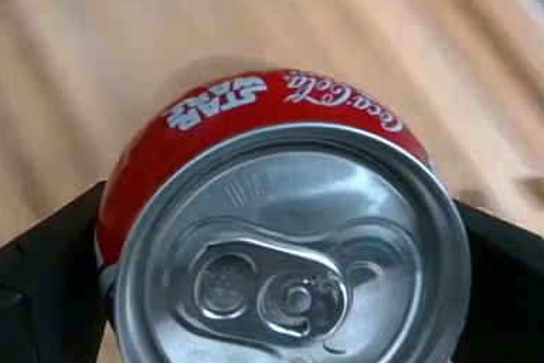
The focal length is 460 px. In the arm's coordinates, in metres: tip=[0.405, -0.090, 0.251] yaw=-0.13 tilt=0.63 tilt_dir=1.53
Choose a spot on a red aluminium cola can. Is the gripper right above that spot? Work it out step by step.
Red aluminium cola can: at (285, 243)
Going straight down, the gripper lands at: (274, 198)
Offset right in the picture: about 0.000 m
Offset up in the picture: about -0.010 m
Picture right, in the arm's axes = (cos(yaw), sin(yaw)) = (cos(-0.13), sin(-0.13)) = (0.992, -0.130)
Picture up, in the arm's axes = (-sin(yaw), cos(yaw)) = (0.130, 0.992)
Move = offset right * picture right + offset up * picture up = 0.000 * (0.992, -0.130) + (-0.010) * (0.130, 0.992) = (-0.001, -0.010) m
New position = tip + move = (0.405, -0.090) + (-0.001, -0.010) = (0.404, -0.100) m
Length of the move = sqrt((-0.001)^2 + (-0.010)^2) = 0.010 m
Lined up (within 0.02 m)? 0.010 < 0.02, so yes
